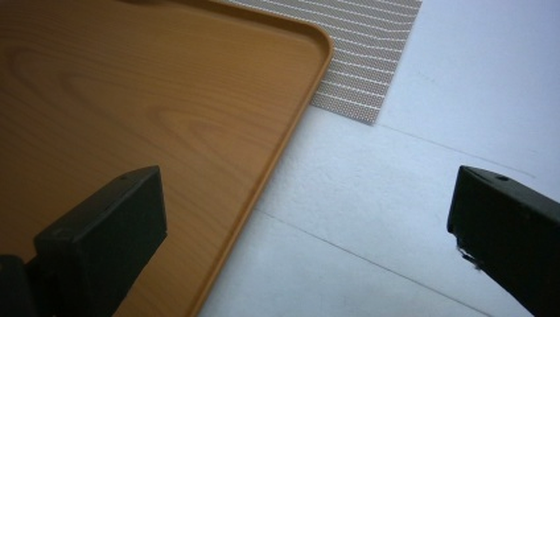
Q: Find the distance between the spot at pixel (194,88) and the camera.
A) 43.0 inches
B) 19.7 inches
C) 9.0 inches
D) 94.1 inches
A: C) 9.0 inches
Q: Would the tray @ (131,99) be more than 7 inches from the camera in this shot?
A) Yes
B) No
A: A) Yes
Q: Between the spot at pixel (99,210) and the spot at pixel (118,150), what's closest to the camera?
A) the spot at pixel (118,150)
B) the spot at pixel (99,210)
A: B) the spot at pixel (99,210)
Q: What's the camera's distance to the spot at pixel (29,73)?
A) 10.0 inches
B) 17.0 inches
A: A) 10.0 inches
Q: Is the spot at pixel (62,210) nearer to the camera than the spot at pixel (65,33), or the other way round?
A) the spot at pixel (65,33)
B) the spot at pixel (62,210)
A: B) the spot at pixel (62,210)
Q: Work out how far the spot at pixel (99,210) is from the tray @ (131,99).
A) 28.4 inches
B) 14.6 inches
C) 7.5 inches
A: C) 7.5 inches
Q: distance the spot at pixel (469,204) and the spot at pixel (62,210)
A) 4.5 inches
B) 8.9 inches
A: B) 8.9 inches
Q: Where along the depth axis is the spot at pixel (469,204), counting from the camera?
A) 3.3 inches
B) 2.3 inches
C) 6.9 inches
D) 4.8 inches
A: A) 3.3 inches
